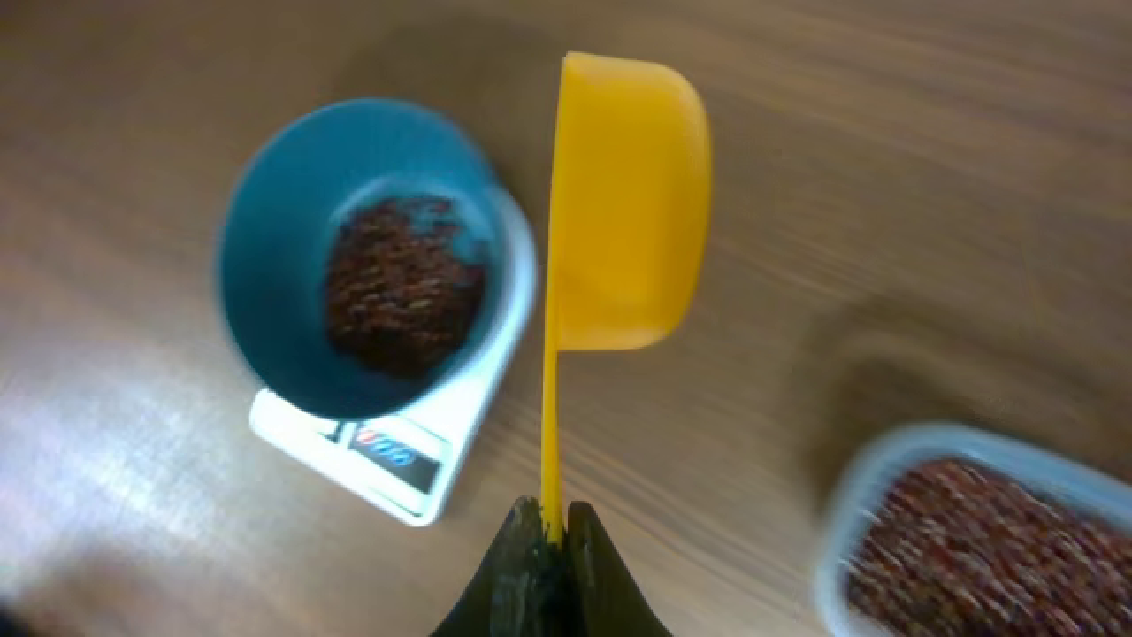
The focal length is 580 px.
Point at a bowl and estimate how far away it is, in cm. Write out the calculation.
Pixel: (372, 149)
Endpoints: (271, 141), (453, 369)
Size in pixels = √((453 − 271)² + (369 − 141)²) = 292 px
Real size ≈ 16.2 cm
Depth = focal length × real size ÷ size in pixels = 580 × 16.2 ÷ 292 = 32.2 cm
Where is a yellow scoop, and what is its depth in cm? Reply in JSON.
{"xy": [630, 183], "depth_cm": 10.5}
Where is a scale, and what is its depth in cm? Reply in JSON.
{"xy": [391, 457], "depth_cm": 37.2}
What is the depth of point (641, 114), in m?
0.107
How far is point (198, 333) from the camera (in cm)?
44.1
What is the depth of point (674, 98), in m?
0.109
